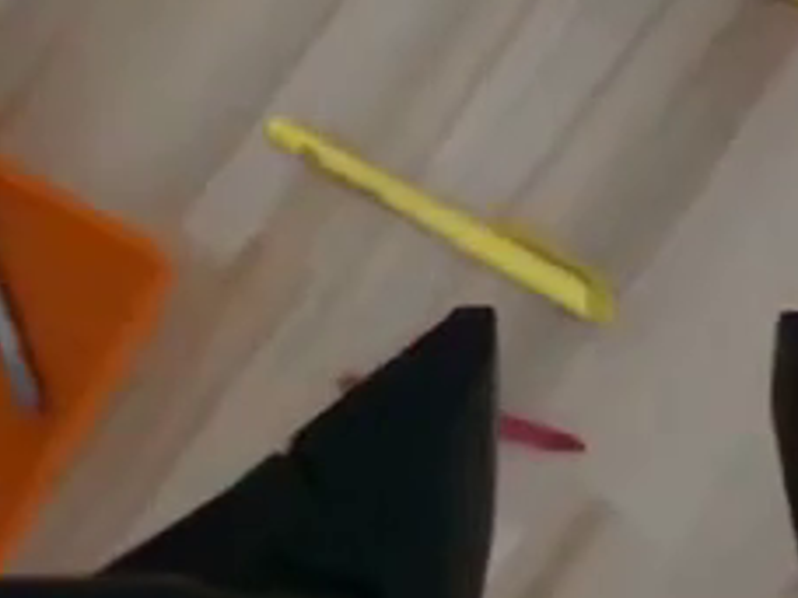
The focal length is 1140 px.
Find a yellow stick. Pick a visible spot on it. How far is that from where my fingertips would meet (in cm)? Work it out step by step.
Where the fingertips would meet: at (655, 376), depth ≈ 11.0 cm
Yellow stick: at (498, 250), depth ≈ 39.4 cm
Ahead = object depth - fingertip depth = 39.4 - 11.0 = 28.4 cm
Right of the fingertips ≈ -2.8 cm
Down from the fingertips ≈ 0.6 cm
Total distance = sqrt(ahead^2 + right^2 + down^2) = sqrt(28.4^2 + (-2.8)^2 + 0.6^2) = 28.5 cm
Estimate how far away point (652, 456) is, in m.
0.408
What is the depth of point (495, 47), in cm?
40.9
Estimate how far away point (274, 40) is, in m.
0.397
